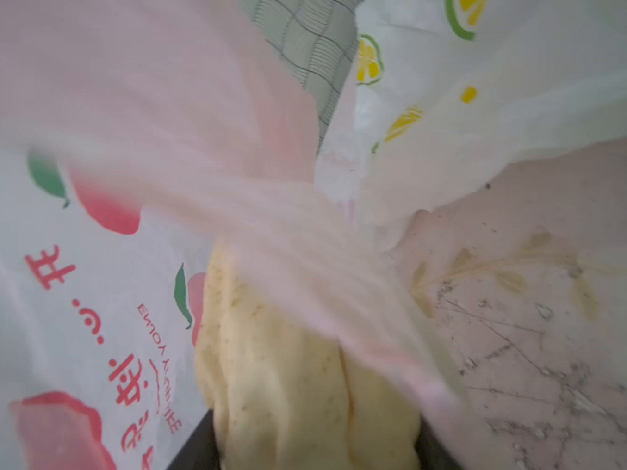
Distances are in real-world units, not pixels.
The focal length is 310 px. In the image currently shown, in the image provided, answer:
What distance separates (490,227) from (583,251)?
0.063 meters

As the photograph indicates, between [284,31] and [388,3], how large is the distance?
0.791ft

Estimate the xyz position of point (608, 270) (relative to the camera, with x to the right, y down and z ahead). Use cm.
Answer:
(16.8, 1.9, 17.8)

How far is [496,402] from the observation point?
0.209 meters

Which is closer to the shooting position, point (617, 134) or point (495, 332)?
point (617, 134)

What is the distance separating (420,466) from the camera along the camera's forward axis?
0.249 feet

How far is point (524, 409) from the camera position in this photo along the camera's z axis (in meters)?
0.194

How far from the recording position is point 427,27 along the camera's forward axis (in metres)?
0.319

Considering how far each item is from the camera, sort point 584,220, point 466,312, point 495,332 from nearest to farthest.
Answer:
point 584,220, point 495,332, point 466,312

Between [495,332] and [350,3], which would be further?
[350,3]

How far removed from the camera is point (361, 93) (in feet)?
1.224

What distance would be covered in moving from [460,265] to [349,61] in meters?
0.471

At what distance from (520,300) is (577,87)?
0.408ft

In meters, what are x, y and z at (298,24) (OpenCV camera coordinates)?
(-0.026, -0.337, 0.541)

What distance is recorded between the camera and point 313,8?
54.2cm

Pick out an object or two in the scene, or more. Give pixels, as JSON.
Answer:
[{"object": "pale pear", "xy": [303, 402]}]

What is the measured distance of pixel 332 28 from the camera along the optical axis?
0.564m

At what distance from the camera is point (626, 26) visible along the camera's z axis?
0.483ft
